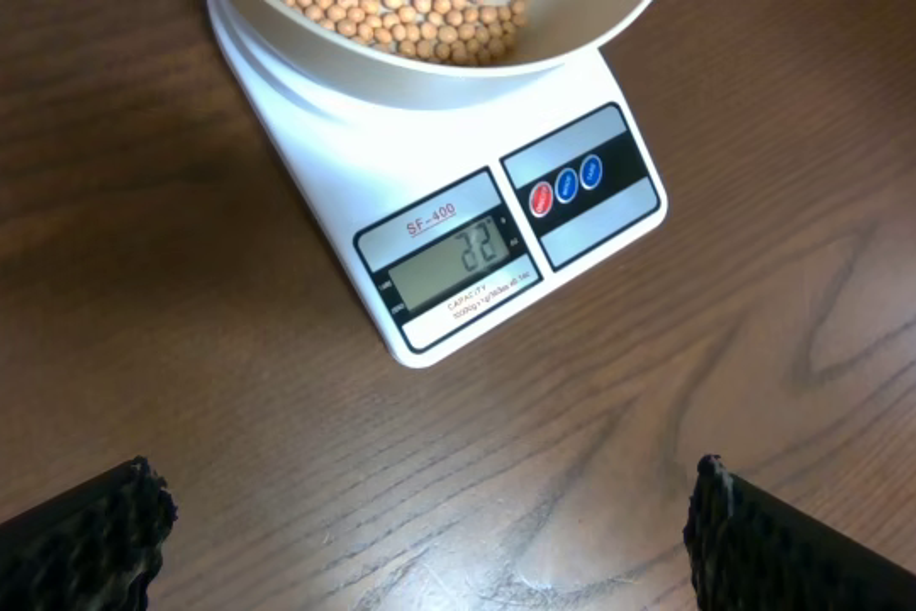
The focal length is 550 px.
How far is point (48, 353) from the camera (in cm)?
20.4
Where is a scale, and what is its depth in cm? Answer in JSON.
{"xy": [475, 201], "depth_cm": 23.2}
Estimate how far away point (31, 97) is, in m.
0.213
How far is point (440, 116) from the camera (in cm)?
22.8
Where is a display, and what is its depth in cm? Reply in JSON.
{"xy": [457, 260], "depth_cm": 22.9}
